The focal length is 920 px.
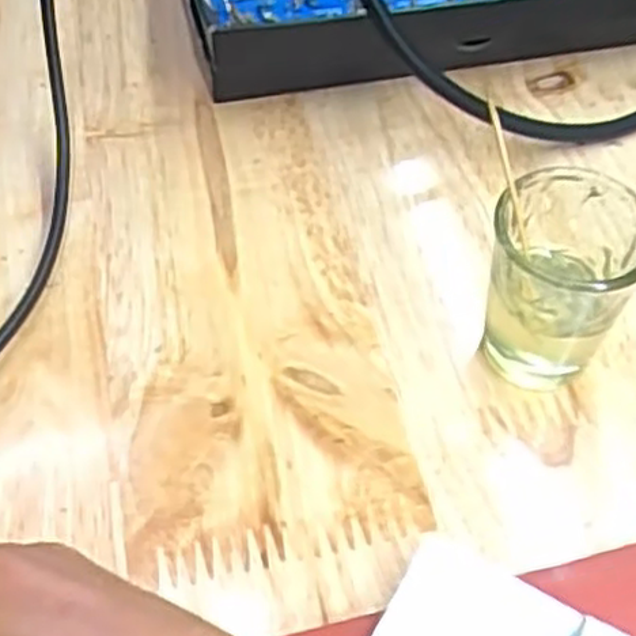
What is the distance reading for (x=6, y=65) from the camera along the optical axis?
30.5 centimetres

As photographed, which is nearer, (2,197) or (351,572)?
(351,572)

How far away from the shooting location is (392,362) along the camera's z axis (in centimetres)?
24.0

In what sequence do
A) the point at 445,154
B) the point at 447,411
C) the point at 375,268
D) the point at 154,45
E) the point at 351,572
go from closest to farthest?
1. the point at 351,572
2. the point at 447,411
3. the point at 375,268
4. the point at 445,154
5. the point at 154,45

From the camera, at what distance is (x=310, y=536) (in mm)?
214

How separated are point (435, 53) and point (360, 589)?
17.3 cm

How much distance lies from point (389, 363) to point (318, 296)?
0.03 metres

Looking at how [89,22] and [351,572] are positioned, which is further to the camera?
[89,22]

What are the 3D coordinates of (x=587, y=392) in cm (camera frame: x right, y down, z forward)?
(6.9, 1.9, 23.6)

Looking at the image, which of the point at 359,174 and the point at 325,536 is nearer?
the point at 325,536

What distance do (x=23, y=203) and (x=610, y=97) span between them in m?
0.19

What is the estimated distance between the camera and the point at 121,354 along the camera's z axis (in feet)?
0.79

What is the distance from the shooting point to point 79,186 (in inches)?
10.94

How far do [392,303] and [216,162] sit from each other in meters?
0.08

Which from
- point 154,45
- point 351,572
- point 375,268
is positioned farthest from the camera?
point 154,45

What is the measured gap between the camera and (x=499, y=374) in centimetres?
23.8

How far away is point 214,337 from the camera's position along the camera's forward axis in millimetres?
244

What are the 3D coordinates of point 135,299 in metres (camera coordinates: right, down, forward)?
(-0.050, -0.005, 0.252)

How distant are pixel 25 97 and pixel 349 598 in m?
0.19

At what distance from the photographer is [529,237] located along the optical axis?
0.733 feet

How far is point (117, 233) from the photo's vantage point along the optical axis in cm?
26.6

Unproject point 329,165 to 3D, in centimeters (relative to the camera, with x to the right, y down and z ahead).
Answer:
(0.4, -4.7, 28.1)

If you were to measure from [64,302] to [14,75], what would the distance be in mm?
95
